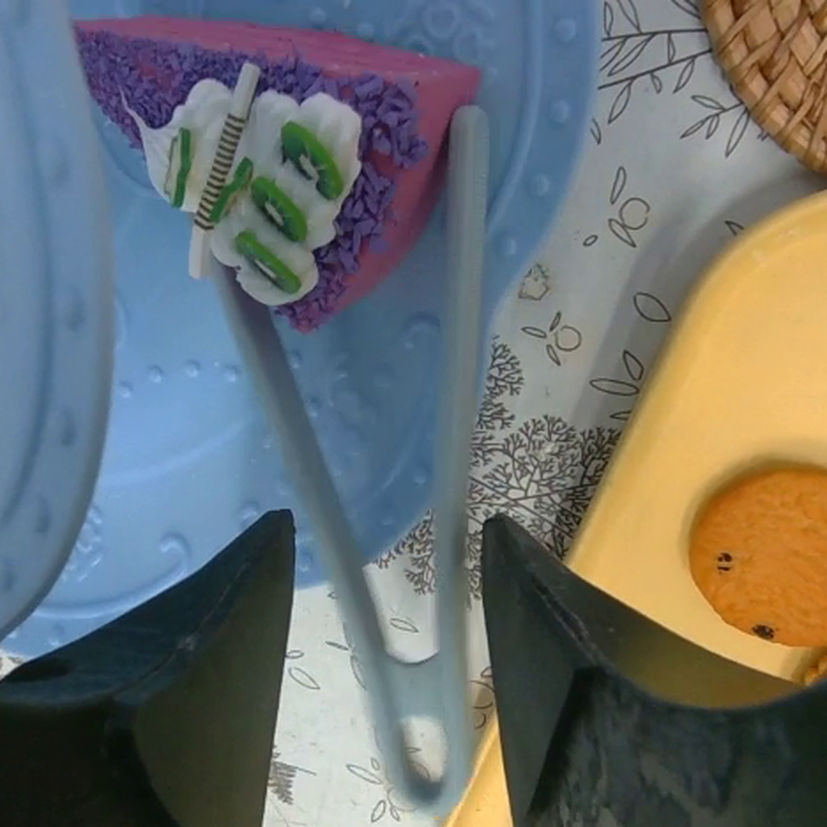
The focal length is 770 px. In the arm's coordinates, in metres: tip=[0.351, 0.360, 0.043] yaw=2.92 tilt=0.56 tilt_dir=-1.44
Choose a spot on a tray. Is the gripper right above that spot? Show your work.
Tray: at (193, 476)
Spot straight below the gripper: (417, 465)
Error right in the image ≈ -0.057 m
Error up in the image ≈ -0.007 m
Image right, in the arm's axes = (cos(yaw), sin(yaw)) = (cos(2.92), sin(2.92)) = (-0.976, 0.220)
Image up, in the arm's axes = (-sin(yaw), cos(yaw)) = (-0.220, -0.976)
Move = error right · image right + error up · image up = -0.057 · (-0.976, 0.220) + (-0.007) · (-0.220, -0.976) = (0.057, -0.006) m
New position = tip + move = (0.351, 0.360) + (0.057, -0.006) = (0.408, 0.354) m
Distance to move = √(0.057² + (-0.006)²) = 0.057 m
Lined up (within 0.02 m)? 0.057 ≥ 0.02, so no
